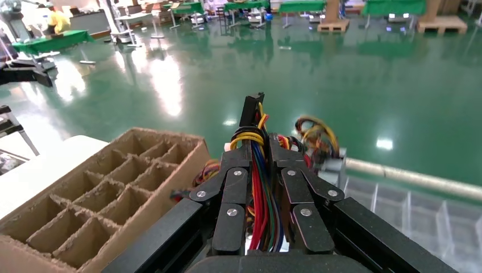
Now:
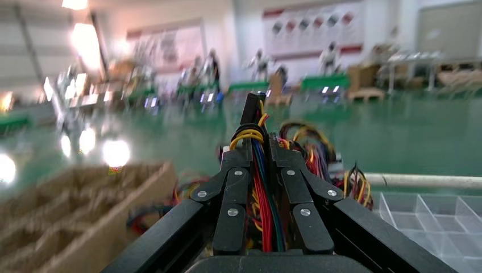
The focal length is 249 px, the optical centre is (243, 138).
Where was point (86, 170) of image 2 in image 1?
[142, 131]
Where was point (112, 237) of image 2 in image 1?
[161, 199]
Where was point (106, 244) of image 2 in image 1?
[157, 204]
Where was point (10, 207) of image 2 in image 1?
[97, 161]
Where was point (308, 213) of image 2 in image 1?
on the gripper
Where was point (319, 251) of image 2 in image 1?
on the gripper
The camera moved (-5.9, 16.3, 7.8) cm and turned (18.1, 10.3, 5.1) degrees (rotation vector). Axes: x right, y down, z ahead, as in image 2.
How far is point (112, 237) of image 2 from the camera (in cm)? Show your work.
Same point in image 1: (161, 199)
Lens distortion: small
Without the rotation = (161, 199) rotated by (-18.1, -10.3, -5.1) degrees = (101, 315)
Parallax in y = 315 - 237 = 78 px
Pixels from centre = 315 - 138 = 177 px
Depth = (focal length * move down - pixels from centre * move ahead) / parallax = (249 * 16.3 - 177 * 7.8) / 78 = (4058.7 - 1380.6) / 78 = 2678.1 / 78 = 34.3 cm
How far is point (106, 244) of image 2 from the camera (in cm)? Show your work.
Same point in image 1: (157, 204)
Lens distortion: small
Without the rotation = (157, 204) rotated by (-18.1, -10.3, -5.1) degrees = (95, 323)
Parallax in y = 323 - 244 = 79 px
Pixels from centre = 323 - 138 = 185 px
Depth = (focal length * move down - pixels from centre * move ahead) / parallax = (249 * 16.3 - 185 * 7.8) / 79 = (4058.7 - 1443) / 79 = 2615.7 / 79 = 33.1 cm
